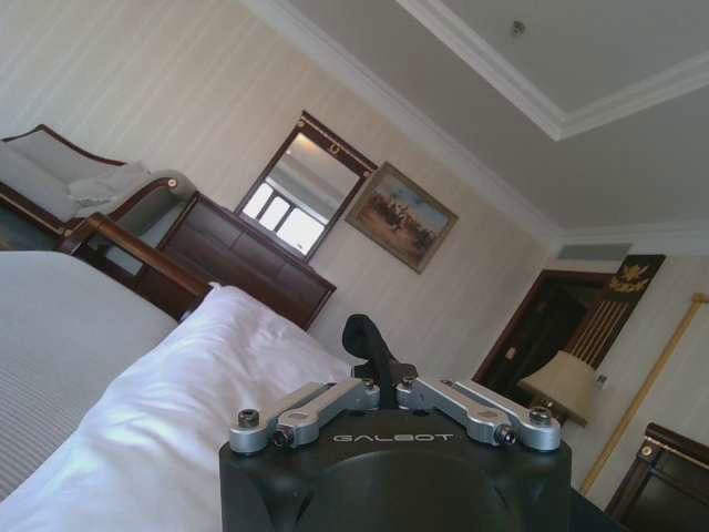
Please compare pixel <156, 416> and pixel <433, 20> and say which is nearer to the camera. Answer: pixel <156, 416>
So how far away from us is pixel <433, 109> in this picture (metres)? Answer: About 3.49 m.
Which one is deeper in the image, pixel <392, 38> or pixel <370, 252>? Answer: It's pixel <370, 252>.
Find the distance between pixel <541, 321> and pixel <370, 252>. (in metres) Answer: About 1.66 m apart.
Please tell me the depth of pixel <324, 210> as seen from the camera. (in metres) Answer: It's roughly 3.55 m from the lens.
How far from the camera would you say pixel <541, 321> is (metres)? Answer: Around 3.89 m.
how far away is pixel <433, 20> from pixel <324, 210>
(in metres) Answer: They're about 1.55 m apart.
